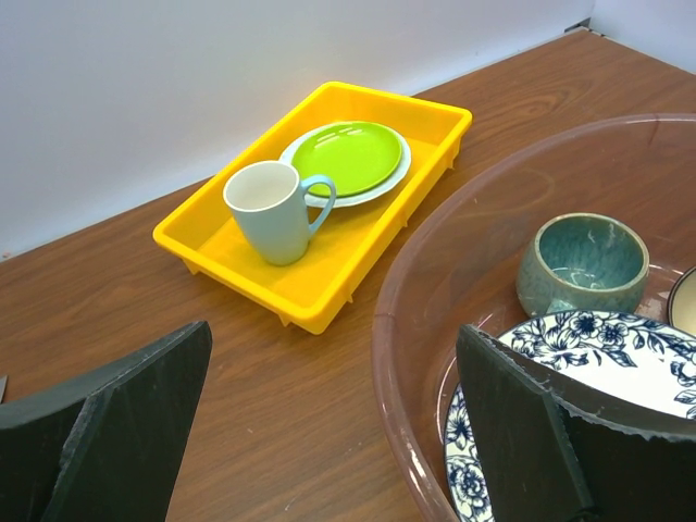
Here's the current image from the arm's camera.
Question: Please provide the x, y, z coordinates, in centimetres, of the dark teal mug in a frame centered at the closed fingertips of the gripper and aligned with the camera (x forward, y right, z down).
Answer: (27.9, 24.2, -2.8)

